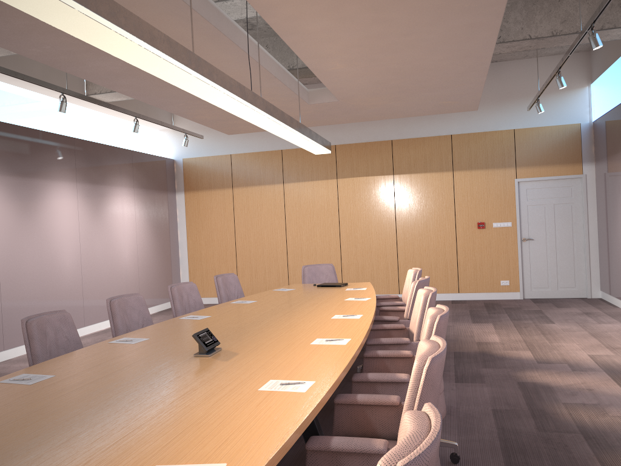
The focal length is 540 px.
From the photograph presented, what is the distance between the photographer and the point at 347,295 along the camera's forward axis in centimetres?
568

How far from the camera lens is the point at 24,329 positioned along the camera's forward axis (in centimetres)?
373

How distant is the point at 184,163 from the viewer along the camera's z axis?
11193mm

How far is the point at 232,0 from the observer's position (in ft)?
17.4

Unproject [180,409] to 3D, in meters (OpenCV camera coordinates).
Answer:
(-0.55, 0.75, 2.27)

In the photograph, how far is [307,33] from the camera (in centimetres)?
446

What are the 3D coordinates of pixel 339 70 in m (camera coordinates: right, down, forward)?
(0.31, -1.69, 5.59)

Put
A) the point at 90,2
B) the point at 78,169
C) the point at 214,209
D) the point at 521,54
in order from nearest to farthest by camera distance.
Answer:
the point at 90,2 → the point at 78,169 → the point at 521,54 → the point at 214,209

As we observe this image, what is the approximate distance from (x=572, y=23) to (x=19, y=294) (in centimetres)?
793

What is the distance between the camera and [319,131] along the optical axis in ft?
34.4

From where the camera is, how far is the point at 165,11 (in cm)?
387

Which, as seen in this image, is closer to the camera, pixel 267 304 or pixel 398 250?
pixel 267 304

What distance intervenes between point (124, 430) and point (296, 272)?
28.2ft

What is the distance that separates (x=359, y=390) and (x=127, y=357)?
143cm

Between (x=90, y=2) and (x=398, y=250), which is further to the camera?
(x=398, y=250)

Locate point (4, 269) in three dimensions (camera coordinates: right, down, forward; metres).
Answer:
(-3.89, 0.46, 6.84)

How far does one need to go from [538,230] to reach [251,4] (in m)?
7.45

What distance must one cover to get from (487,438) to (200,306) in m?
3.37

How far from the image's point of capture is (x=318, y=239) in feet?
34.5

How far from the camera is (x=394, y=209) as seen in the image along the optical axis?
33.3ft

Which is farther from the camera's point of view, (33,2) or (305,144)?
(305,144)

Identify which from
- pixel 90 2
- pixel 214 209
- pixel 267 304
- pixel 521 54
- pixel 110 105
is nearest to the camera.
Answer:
pixel 90 2

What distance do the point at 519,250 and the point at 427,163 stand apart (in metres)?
2.26
